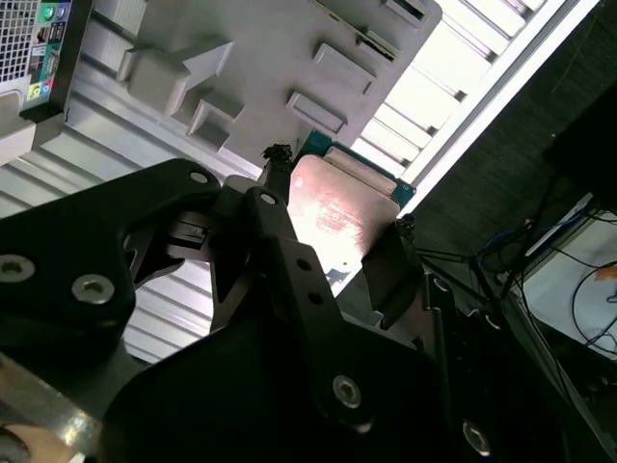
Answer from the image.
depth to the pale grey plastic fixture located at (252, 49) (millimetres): 338
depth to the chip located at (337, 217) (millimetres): 144
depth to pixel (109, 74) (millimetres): 363
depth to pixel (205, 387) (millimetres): 60
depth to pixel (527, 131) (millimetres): 1202
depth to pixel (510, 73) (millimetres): 343
